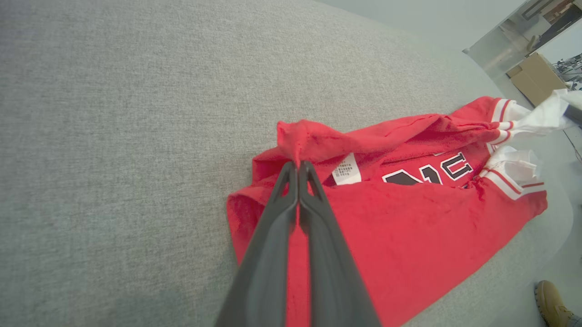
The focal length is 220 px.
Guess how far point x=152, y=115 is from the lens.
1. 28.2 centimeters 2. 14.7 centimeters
2
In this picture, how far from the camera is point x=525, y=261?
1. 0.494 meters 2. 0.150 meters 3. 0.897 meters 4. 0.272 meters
4
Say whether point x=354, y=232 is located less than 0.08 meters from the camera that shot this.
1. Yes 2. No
2
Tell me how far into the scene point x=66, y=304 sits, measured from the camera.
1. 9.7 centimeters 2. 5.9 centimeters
1
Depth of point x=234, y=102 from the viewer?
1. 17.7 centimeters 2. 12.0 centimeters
1
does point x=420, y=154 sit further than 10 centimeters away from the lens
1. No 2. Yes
2
